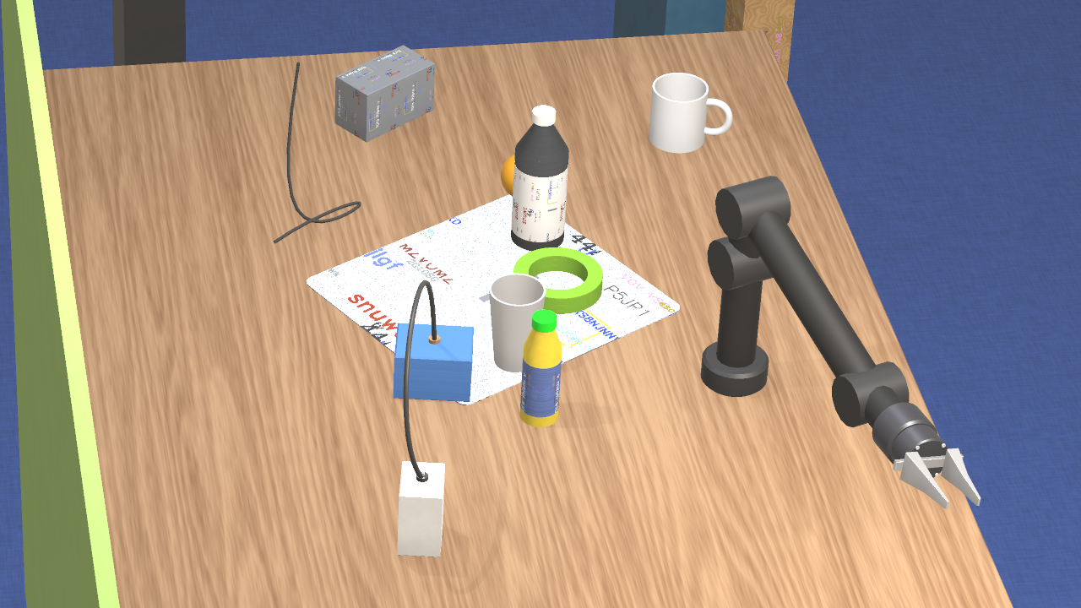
Q: What's the distance to the box at pixel (x=384, y=93) from the camera position (m)? Reply in plain English.
A: The box at pixel (x=384, y=93) lies at roughly 5.22 m from the camera.
Q: How far is the mug at pixel (x=682, y=113) located from the box at pixel (x=384, y=93) (m)? Reply in plain English.
A: A string stretched from the mug at pixel (x=682, y=113) to the box at pixel (x=384, y=93) would measure 0.40 m.
Q: depth from camera for the bottle at pixel (x=541, y=371)
In m, please. Reply in plain English.
A: The bottle at pixel (x=541, y=371) appears at a camera distance of 4.69 m.
Q: How far off is point (x=520, y=361) from whoever took this picture (m)? Reply in plain English.
A: The camera is separated from point (x=520, y=361) by 4.82 m.
Q: From this vantage point, how far off is point (x=876, y=425) (m)? Reply in plain English.
A: The distance from the camera to point (x=876, y=425) is 4.53 m.
Q: depth from camera for the mug at pixel (x=682, y=113)
In m, please. Reply in plain English.
A: The distance between the lens and the mug at pixel (x=682, y=113) is 5.22 m.
Q: How far away does point (x=493, y=288) sit from the point where this was shot (m)? Reply in plain English.
A: As far as I can tell, point (x=493, y=288) is 4.80 m from the camera.
Q: Does point (x=497, y=325) fall at a range of less than 3.2 m from the camera? Return a boolean.
A: False
